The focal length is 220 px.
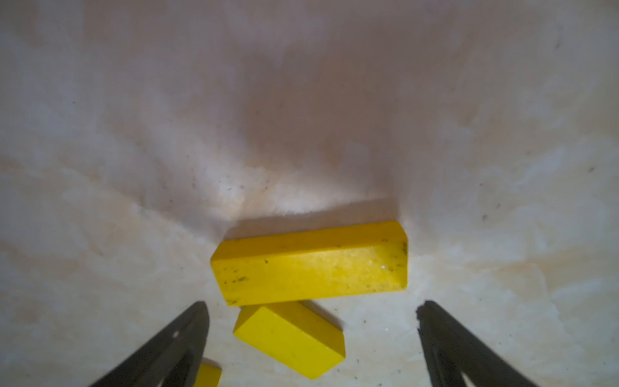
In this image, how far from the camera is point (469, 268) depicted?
0.386ft

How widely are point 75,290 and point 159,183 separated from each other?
0.319 ft

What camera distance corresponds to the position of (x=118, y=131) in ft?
0.307

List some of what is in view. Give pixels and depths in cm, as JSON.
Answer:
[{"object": "long yellow bar", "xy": [310, 265], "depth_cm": 10.1}]

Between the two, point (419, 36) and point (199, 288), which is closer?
point (419, 36)

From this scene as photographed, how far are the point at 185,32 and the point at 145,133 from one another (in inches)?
1.68

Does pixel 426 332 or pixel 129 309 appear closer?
pixel 426 332

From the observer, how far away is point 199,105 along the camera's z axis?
89 millimetres

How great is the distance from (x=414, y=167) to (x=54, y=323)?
240 millimetres

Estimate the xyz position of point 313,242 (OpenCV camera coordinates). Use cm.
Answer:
(0.1, 2.2, 10.2)

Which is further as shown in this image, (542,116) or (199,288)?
(199,288)

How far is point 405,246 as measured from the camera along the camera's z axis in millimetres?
95

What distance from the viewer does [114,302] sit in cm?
13.5

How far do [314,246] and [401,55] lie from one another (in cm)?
7.9

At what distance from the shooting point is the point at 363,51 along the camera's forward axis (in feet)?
0.263

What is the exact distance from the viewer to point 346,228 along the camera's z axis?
0.107 m

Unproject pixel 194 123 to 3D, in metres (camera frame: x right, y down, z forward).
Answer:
(-0.049, -0.027, 0.092)

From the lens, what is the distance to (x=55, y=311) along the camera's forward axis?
13.9 centimetres
